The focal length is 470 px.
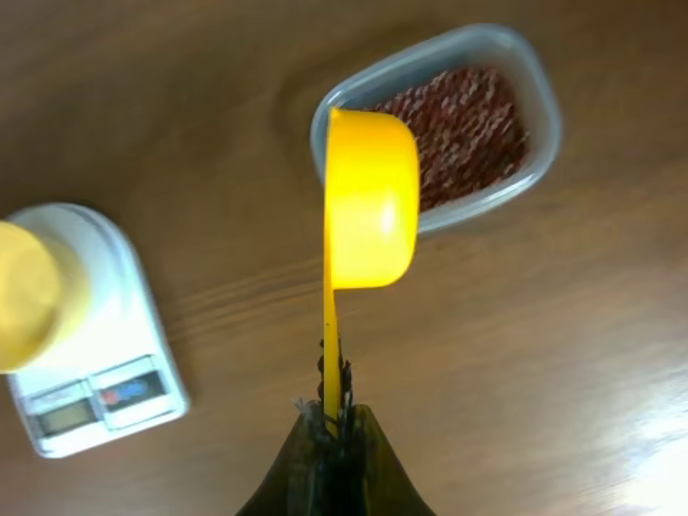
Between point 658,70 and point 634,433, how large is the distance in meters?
0.28

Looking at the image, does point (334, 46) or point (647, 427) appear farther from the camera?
point (334, 46)

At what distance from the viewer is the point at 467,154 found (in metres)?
0.35

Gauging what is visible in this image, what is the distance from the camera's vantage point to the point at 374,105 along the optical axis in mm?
352

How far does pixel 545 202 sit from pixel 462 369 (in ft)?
0.49

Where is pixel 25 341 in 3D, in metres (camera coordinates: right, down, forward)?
(-0.273, 0.072, 0.396)

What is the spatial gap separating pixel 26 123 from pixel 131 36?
14.0cm

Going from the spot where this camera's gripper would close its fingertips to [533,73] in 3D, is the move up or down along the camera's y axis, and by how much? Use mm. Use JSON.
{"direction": "up", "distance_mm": 156}

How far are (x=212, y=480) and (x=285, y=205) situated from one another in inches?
10.09

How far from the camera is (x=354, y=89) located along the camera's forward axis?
0.33m

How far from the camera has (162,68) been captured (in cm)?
43.7

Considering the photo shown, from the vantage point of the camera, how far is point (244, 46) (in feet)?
1.39

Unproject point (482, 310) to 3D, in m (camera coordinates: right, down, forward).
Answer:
(0.113, 0.043, 0.379)

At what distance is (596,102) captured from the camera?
36.7 centimetres

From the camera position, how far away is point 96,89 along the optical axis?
0.45 m

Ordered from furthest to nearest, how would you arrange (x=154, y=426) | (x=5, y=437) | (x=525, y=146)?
(x=5, y=437)
(x=154, y=426)
(x=525, y=146)

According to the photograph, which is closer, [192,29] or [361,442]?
[361,442]

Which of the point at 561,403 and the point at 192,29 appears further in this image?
the point at 192,29

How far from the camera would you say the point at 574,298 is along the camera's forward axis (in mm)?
367

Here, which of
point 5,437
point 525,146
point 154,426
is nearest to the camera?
point 525,146

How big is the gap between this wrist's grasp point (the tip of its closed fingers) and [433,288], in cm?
30.1

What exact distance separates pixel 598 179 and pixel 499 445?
226 millimetres

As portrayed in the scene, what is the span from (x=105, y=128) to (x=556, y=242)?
1.387ft

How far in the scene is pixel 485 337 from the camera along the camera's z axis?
0.38m

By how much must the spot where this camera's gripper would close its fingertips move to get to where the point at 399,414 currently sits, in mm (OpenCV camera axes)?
(46, 97, 294)

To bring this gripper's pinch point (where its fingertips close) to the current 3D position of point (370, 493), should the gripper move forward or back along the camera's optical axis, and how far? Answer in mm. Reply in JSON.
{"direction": "back", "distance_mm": 35}

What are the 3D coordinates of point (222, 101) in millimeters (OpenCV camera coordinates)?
(-111, -144, 425)
